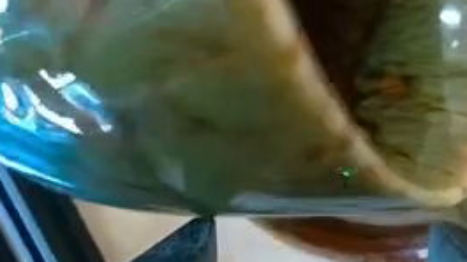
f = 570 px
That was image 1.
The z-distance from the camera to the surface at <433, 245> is 10.7 cm.
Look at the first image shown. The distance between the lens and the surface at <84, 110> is 8.2 cm.
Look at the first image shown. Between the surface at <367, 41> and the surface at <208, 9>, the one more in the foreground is the surface at <208, 9>.
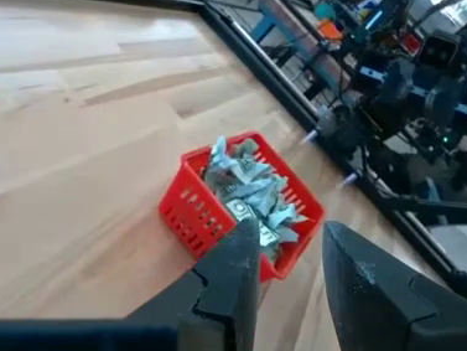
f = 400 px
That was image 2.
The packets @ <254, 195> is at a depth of 32.6 cm.
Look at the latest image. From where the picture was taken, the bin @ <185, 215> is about 30.7 cm away.
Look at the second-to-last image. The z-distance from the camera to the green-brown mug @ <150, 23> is 7.0 cm.
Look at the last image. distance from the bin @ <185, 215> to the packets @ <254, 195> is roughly 5.8 cm
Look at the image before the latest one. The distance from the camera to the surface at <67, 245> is 22.5 cm.
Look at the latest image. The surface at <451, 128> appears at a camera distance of 53.0 cm.
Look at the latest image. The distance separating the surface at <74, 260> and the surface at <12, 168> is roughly 7.0 cm.
